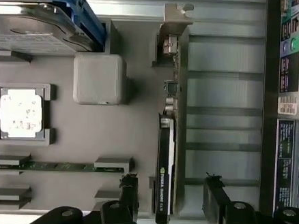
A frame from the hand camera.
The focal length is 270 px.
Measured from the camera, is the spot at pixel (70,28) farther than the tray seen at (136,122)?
no
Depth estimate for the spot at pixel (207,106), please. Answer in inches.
11.7 inches.
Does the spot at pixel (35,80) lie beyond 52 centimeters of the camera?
no
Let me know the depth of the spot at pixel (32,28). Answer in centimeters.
17.5 centimeters.
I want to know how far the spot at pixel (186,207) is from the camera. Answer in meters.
The depth is 0.303 meters.
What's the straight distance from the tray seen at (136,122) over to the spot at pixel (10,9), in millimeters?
Approximately 174 millimeters.
